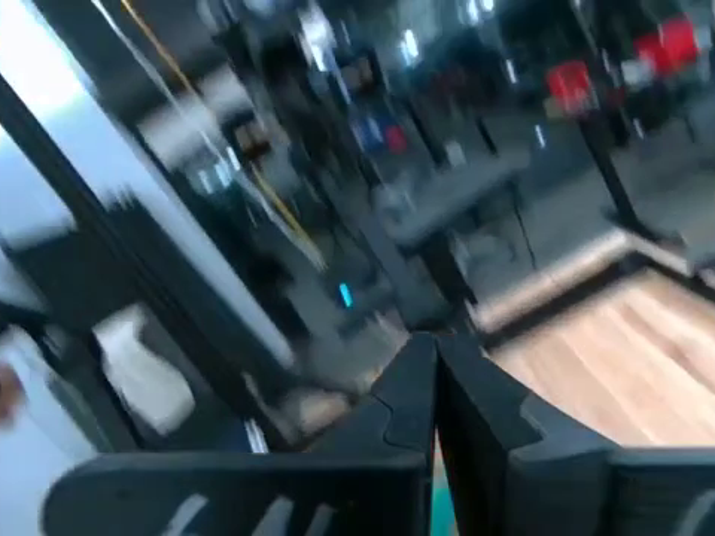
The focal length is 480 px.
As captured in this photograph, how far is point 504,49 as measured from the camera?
3720 mm

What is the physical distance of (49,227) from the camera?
10.825 feet

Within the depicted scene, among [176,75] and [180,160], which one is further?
[180,160]

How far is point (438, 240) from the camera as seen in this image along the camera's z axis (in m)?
1.31

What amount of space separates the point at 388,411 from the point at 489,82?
414.7 cm

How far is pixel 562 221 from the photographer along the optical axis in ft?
11.30

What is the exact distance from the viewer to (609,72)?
2.45 meters

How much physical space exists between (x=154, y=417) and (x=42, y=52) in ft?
9.87

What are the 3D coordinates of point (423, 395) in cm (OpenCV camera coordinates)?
(1.0, 1.9, 7.3)

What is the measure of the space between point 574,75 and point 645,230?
3.248ft

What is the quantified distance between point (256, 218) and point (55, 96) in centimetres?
164.3

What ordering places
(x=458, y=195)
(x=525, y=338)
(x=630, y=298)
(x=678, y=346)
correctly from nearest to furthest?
(x=678, y=346) → (x=630, y=298) → (x=525, y=338) → (x=458, y=195)

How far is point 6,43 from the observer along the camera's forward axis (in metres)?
3.43

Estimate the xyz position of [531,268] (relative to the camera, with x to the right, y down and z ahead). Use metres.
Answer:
(1.134, 0.005, 3.070)

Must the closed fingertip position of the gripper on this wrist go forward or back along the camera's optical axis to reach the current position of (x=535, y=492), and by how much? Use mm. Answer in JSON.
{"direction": "back", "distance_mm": 60}

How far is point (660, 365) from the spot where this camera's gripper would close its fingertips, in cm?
62.3

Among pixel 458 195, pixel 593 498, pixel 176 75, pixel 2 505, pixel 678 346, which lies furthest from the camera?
pixel 176 75

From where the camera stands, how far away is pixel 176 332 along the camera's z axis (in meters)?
0.83

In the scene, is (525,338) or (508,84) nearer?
(525,338)

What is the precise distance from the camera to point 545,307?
0.85 meters

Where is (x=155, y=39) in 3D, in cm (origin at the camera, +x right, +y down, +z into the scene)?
(-142.2, -161.9, 349.9)

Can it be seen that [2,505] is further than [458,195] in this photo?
Yes

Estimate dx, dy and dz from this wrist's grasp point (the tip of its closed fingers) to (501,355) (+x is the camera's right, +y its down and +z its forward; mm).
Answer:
(234, 134, 720)

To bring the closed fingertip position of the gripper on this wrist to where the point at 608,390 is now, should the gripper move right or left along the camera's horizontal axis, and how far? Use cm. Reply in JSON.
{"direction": "right", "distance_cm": 31.2}

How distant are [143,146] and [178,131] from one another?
378 millimetres

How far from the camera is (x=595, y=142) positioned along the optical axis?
264.6 centimetres

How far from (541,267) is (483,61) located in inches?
71.25
